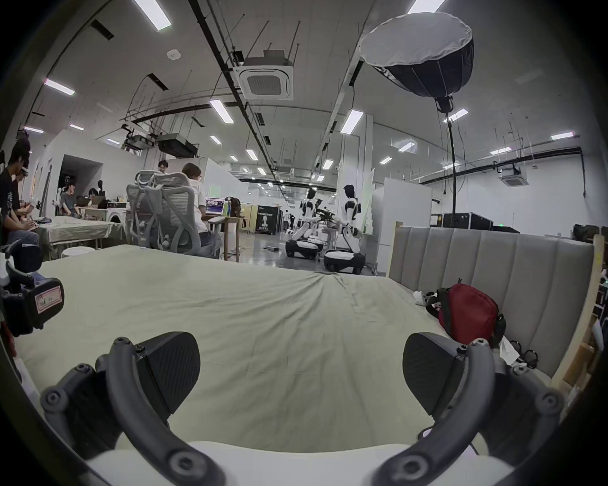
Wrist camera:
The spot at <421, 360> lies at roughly 8 cm from the camera.
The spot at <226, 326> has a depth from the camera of 40 cm.
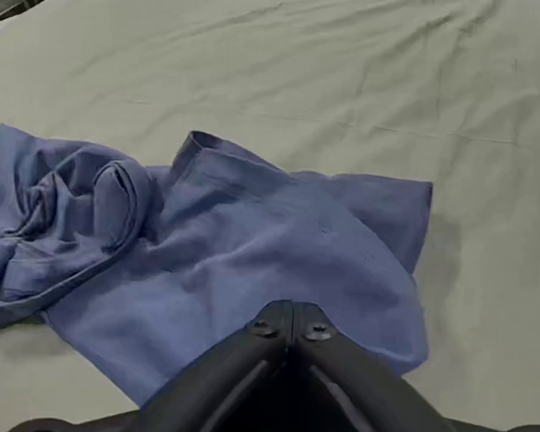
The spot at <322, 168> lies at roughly 25 cm from the camera.
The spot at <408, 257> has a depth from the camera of 19 cm.
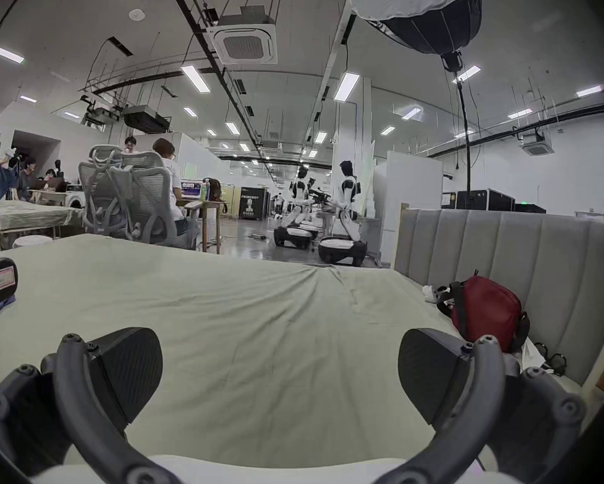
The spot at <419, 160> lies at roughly 283 cm from the camera.
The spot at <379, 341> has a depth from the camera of 45 cm.
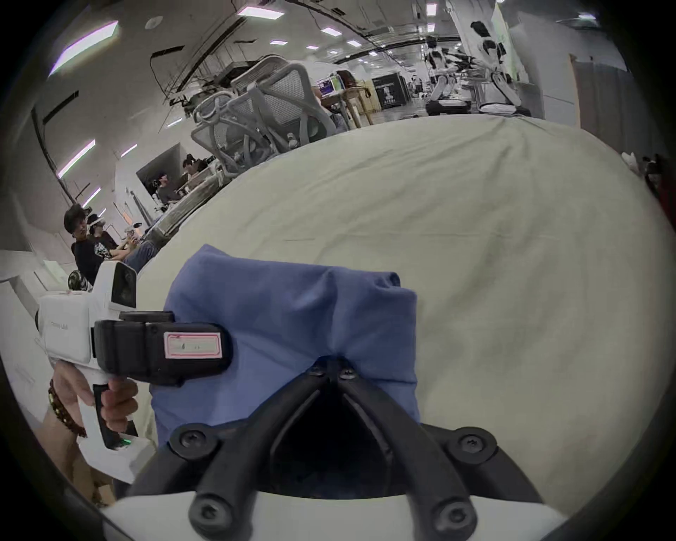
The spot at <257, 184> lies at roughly 62 cm from the camera.
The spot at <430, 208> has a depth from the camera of 19 cm.
